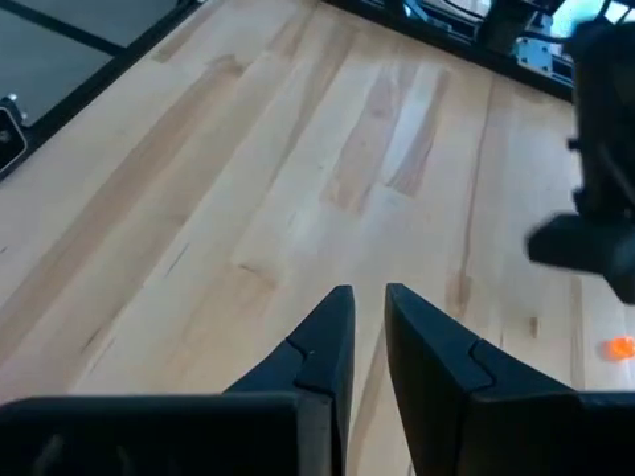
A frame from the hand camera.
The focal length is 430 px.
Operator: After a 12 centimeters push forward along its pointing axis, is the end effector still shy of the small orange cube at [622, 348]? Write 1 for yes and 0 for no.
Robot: 1
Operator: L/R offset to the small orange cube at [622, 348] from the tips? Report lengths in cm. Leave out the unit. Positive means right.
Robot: 24.3
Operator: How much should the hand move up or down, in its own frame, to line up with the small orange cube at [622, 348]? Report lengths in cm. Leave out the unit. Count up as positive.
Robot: -17.0
